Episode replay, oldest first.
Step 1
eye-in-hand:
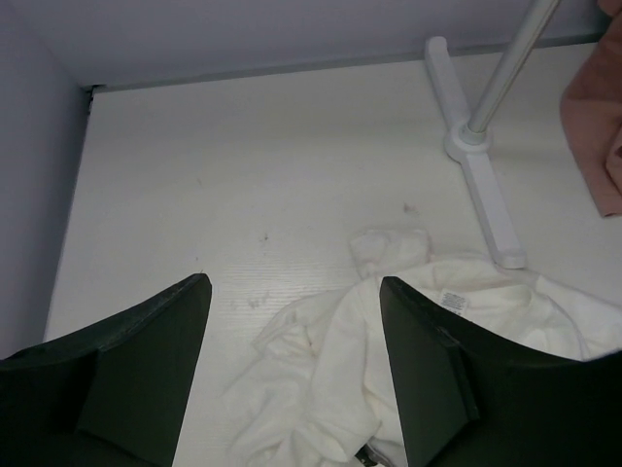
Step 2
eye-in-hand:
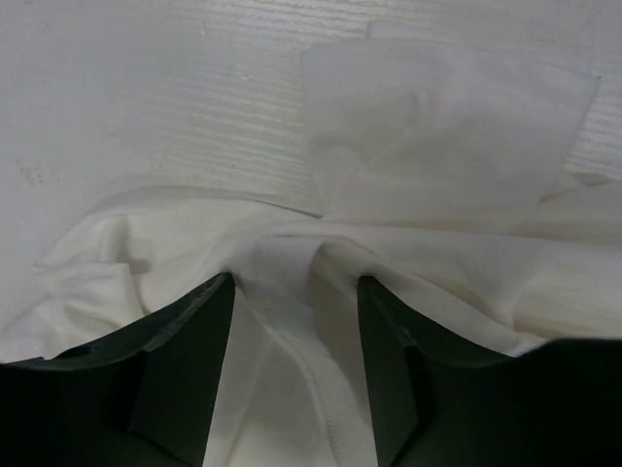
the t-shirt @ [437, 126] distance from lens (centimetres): 13.0
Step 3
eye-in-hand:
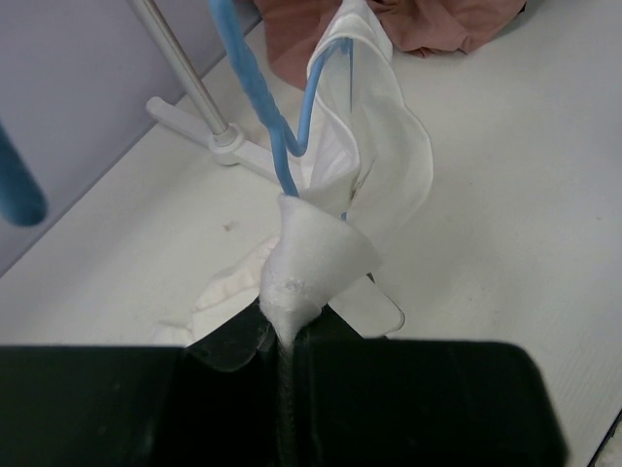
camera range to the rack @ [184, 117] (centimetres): 59.0
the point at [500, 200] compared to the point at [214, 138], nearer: point at [500, 200]
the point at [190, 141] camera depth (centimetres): 59.3
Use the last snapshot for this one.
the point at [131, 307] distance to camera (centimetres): 49.0
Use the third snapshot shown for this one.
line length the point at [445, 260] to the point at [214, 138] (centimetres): 34.3
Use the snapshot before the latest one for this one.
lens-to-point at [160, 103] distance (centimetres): 15.7
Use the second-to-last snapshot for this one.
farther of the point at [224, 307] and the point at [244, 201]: point at [244, 201]
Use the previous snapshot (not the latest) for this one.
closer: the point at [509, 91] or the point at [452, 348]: point at [452, 348]
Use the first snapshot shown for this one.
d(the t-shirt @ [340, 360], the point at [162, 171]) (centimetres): 37.4
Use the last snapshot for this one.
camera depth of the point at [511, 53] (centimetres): 50.5
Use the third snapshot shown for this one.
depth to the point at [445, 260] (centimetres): 41.2
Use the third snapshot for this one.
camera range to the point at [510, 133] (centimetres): 45.6
